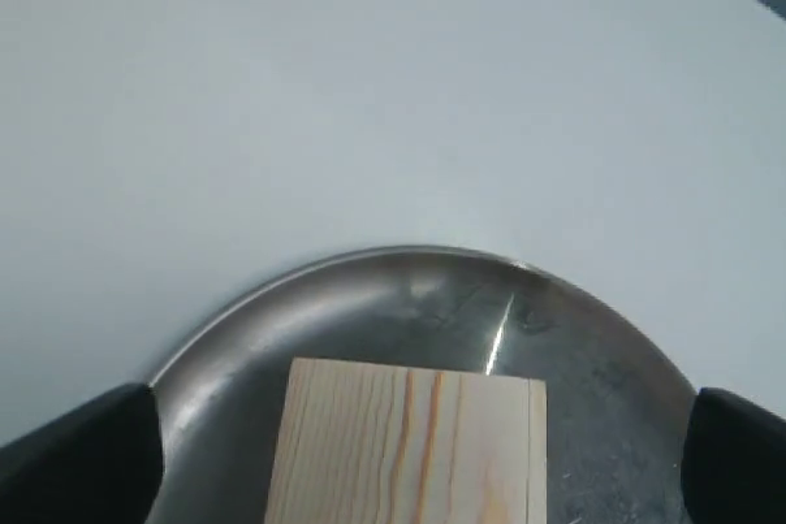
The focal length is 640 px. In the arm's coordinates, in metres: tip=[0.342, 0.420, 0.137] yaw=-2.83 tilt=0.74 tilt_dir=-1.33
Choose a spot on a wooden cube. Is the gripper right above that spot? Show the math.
Wooden cube: at (411, 431)
Spot straight below the gripper: (401, 490)
Error right in the image ≈ 0.002 m
Error up in the image ≈ 0.016 m
Image right, in the arm's axes = (cos(yaw), sin(yaw)) = (cos(-2.83), sin(-2.83)) = (-0.952, -0.307)
Image up, in the arm's axes = (-sin(yaw), cos(yaw)) = (0.307, -0.952)
Move = error right * image right + error up * image up = 0.002 * (-0.952, -0.307) + 0.016 * (0.307, -0.952) = (0.003, -0.016) m
Target = tip + move = (0.342, 0.420) + (0.003, -0.016) = (0.345, 0.404) m
Length of the move = sqrt(0.003^2 + (-0.016)^2) = 0.016 m
Lined up (within 0.02 m)? 0.016 < 0.02, so yes
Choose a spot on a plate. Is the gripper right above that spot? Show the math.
Plate: at (391, 281)
Spot straight below the gripper: (401, 490)
Error right in the image ≈ -0.001 m
Error up in the image ≈ 0.096 m
Image right, in the arm's axes = (cos(yaw), sin(yaw)) = (cos(-2.83), sin(-2.83)) = (-0.952, -0.307)
Image up, in the arm's axes = (-sin(yaw), cos(yaw)) = (0.307, -0.952)
Move = error right * image right + error up * image up = -0.001 * (-0.952, -0.307) + 0.096 * (0.307, -0.952) = (0.030, -0.091) m
Target = tip + move = (0.342, 0.420) + (0.030, -0.091) = (0.372, 0.329) m
Length of the move = sqrt(0.030^2 + (-0.091)^2) = 0.096 m
Lined up (within 0.02 m)? 0.096 >= 0.02, so no
